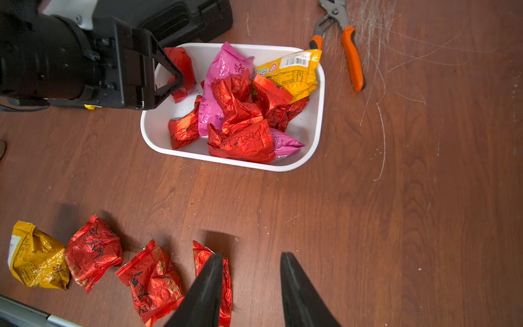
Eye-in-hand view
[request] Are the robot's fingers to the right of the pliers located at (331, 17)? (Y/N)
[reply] N
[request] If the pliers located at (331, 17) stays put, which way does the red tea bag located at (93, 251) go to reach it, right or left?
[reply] right
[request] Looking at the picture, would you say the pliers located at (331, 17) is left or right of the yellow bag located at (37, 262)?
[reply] right
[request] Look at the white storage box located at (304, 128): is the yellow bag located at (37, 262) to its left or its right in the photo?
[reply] left
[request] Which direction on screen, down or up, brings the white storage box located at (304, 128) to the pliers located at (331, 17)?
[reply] up
